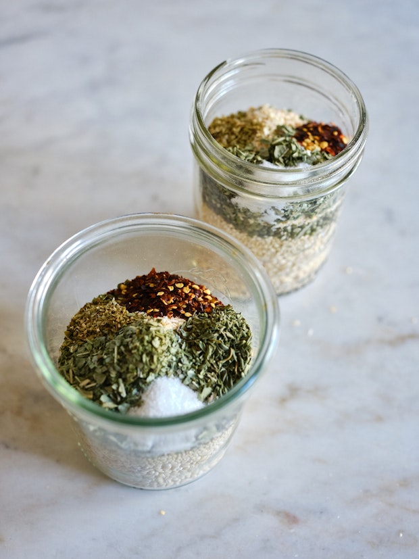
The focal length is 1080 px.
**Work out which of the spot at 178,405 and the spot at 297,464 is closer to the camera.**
The spot at 178,405

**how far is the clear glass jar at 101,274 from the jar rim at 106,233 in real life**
2.3 cm

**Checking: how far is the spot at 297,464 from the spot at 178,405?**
8.1 cm

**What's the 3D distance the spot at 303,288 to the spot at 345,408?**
6.1 cm

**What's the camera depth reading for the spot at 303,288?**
47.6 cm

